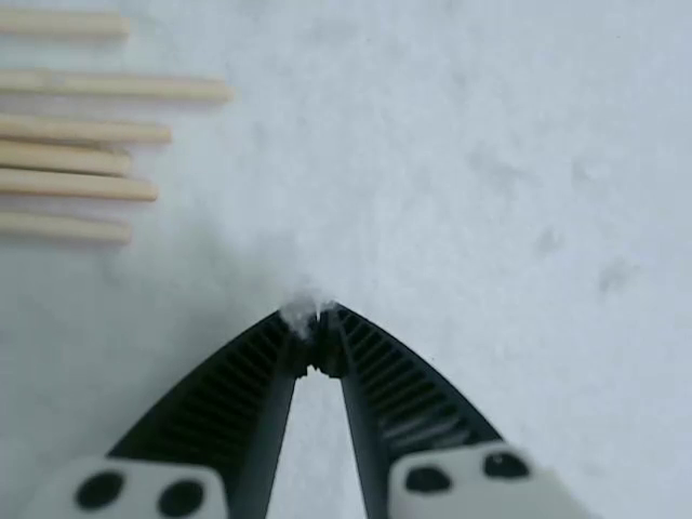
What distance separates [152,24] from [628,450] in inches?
7.77

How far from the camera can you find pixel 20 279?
0.119m

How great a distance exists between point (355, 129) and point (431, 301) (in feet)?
0.183

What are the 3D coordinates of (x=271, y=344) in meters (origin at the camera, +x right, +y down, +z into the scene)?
(-0.016, 0.021, 0.113)

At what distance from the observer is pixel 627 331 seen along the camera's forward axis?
168mm

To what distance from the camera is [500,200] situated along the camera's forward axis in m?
0.156

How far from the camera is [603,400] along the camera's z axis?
16.5 centimetres

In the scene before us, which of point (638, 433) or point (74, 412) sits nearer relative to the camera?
point (74, 412)

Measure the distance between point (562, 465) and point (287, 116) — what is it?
5.49 inches

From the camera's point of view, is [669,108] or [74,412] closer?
[74,412]

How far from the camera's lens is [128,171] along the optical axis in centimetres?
12.5

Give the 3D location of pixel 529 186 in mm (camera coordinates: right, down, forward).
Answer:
(61, -21, 158)

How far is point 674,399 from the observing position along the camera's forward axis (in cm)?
17.4

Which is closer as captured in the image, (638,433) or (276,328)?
(276,328)

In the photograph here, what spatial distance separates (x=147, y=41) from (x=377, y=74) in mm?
63

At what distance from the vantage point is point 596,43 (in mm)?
169

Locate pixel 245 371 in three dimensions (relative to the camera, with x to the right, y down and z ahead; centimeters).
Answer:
(-2.0, 2.5, 10.4)

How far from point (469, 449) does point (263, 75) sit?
0.106 meters

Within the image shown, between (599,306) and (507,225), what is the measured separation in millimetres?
44

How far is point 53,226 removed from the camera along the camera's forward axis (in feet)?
0.392

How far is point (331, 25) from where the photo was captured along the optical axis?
0.141 metres
